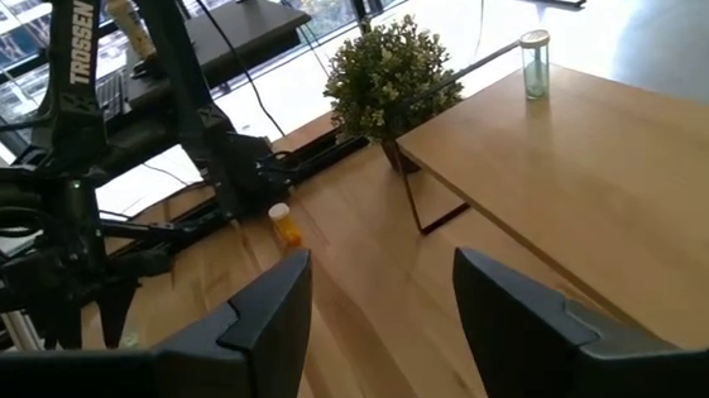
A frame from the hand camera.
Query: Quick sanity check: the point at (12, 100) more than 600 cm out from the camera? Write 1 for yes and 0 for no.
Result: 0
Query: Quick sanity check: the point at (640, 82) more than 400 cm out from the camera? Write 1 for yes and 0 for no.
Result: 0
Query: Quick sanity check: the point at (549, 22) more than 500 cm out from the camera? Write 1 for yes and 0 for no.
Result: 0
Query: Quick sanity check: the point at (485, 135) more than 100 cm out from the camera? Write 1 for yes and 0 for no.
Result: 0
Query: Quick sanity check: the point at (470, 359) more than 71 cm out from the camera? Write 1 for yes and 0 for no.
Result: 0
